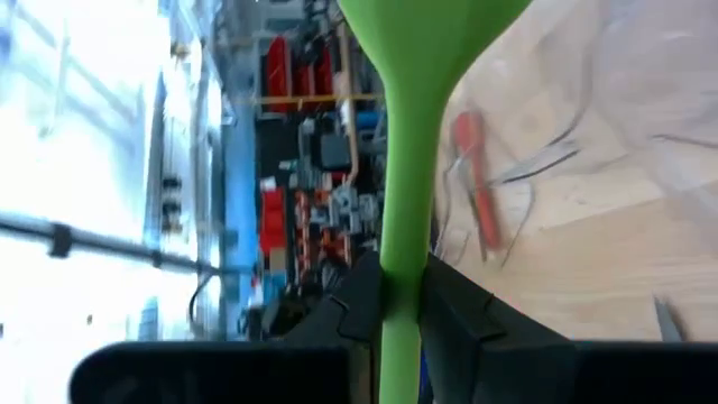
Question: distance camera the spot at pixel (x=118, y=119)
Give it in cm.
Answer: ~332.0 centimetres.

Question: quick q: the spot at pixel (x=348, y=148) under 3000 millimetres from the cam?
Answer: Yes.

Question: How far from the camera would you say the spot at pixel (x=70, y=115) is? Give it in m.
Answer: ~2.928 metres.

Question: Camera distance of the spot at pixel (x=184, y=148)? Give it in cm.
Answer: ~376.9 centimetres.

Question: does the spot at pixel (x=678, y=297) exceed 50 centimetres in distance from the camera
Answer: No.

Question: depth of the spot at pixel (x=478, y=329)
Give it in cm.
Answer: ~6.1 centimetres.

